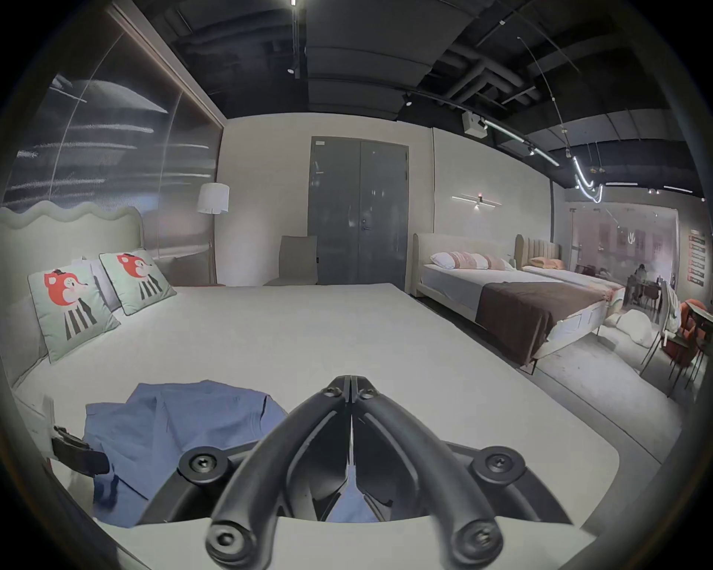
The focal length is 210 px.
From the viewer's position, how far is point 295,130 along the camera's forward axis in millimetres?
2422

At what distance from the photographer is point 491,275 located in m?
2.088

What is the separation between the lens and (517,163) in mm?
3083

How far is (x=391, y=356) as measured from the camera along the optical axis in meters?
0.548

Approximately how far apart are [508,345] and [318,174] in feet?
9.656

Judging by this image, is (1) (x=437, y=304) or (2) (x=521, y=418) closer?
(2) (x=521, y=418)

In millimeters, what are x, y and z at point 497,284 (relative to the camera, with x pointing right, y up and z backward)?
(1232, 16, -1590)

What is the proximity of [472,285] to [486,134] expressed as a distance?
10.311ft

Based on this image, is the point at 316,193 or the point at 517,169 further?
the point at 517,169

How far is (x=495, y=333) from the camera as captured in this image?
1435 millimetres

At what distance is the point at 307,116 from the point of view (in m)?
2.396

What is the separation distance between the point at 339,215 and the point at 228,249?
163.3 cm

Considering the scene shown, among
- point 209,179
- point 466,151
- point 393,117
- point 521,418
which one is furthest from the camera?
point 466,151

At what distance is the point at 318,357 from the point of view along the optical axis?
21.03 inches

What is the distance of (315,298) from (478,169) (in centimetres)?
372.2

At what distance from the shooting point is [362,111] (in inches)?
94.42

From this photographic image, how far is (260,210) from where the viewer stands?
2589 mm

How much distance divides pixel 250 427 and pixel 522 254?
4673mm

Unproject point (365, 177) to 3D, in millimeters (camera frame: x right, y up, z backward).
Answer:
(135, 1552, -2768)

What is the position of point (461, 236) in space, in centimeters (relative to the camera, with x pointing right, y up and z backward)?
(170.2, 79.8, -308.7)

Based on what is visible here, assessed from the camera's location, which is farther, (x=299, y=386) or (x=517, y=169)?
(x=517, y=169)

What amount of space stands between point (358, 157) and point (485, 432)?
321.3cm

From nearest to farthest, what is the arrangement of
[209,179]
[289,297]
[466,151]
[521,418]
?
1. [521,418]
2. [289,297]
3. [209,179]
4. [466,151]
